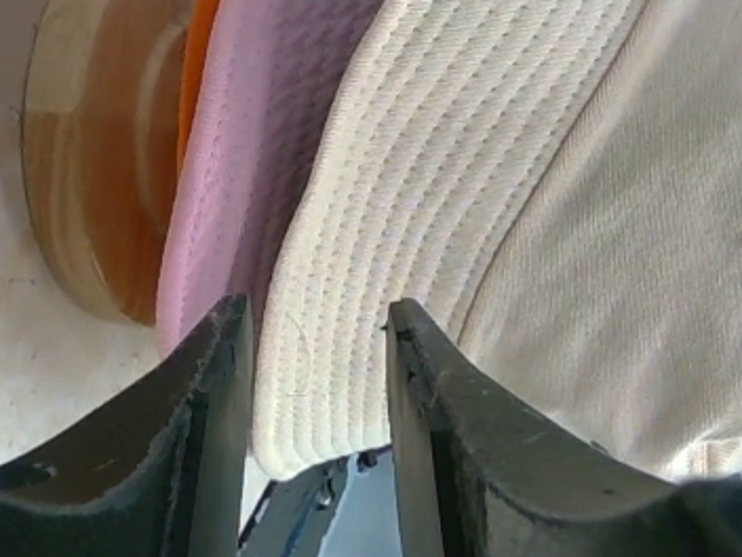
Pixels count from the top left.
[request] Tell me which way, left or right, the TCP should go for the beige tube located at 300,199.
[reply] not visible
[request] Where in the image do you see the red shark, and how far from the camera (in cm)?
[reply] no red shark in this image
